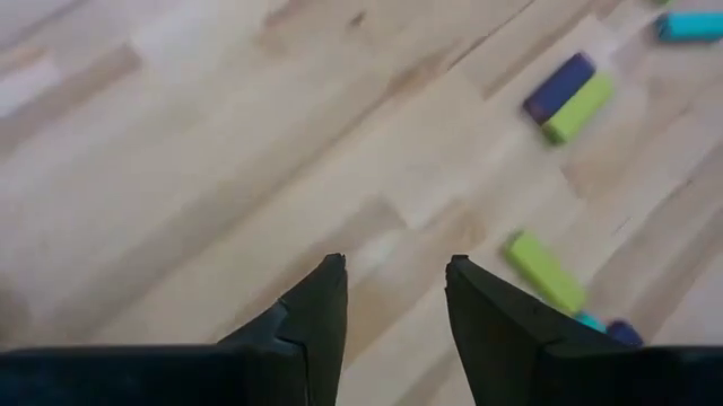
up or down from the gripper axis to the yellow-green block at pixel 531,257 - down
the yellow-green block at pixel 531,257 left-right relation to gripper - right
